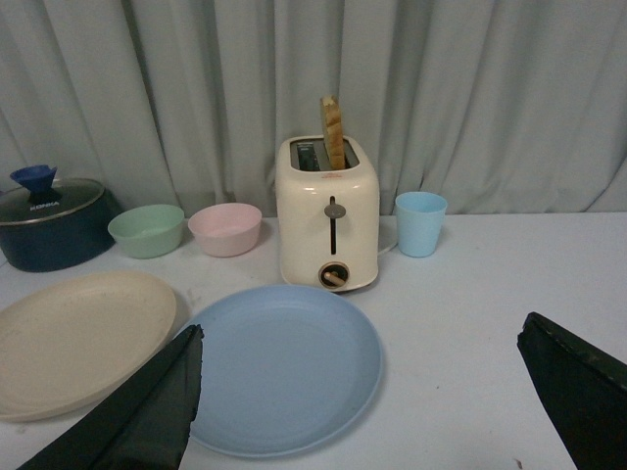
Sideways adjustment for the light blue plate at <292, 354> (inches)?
left 1.3 in

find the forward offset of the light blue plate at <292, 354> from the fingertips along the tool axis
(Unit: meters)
0.234 m

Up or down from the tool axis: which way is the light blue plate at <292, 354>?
down

